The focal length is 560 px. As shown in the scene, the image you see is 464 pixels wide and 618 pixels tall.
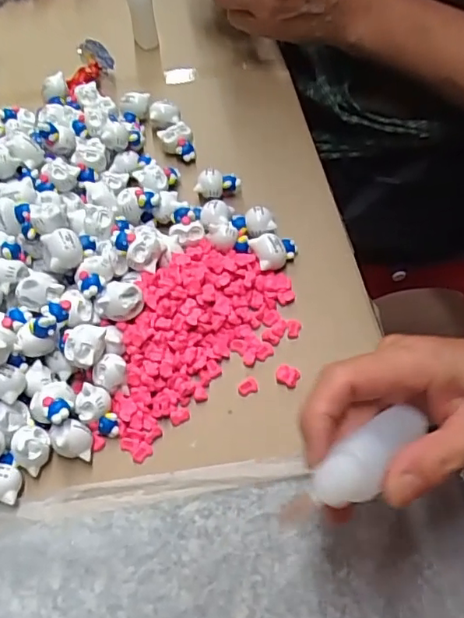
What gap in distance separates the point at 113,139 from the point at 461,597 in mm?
376

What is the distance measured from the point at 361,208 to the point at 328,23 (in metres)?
0.19

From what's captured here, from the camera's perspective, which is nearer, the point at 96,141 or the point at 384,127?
the point at 96,141

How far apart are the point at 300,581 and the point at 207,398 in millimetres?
117

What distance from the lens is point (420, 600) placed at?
0.29 m

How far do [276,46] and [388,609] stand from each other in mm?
444

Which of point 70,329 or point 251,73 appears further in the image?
point 251,73

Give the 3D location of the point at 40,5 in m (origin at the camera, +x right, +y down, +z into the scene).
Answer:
(-0.196, -0.311, 0.580)

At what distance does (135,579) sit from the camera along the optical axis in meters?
0.30

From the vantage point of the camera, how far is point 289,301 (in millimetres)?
380

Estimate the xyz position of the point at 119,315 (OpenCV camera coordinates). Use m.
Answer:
(-0.069, 0.004, 0.343)

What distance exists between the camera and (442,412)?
25.2cm

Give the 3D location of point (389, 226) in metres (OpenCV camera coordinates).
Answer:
(0.168, -0.088, 0.600)

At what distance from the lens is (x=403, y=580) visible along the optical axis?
0.956 feet

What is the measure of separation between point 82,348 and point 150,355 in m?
0.04

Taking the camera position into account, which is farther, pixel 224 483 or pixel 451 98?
pixel 451 98

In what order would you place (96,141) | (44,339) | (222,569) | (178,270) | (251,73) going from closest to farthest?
1. (222,569)
2. (44,339)
3. (178,270)
4. (96,141)
5. (251,73)

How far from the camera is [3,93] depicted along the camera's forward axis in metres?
0.54

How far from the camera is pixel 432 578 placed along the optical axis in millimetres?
291

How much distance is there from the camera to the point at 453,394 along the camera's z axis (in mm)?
250

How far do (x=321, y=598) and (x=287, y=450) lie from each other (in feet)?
0.26

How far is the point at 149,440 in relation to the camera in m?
0.33

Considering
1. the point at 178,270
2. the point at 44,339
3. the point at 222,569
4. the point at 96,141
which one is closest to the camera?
the point at 222,569
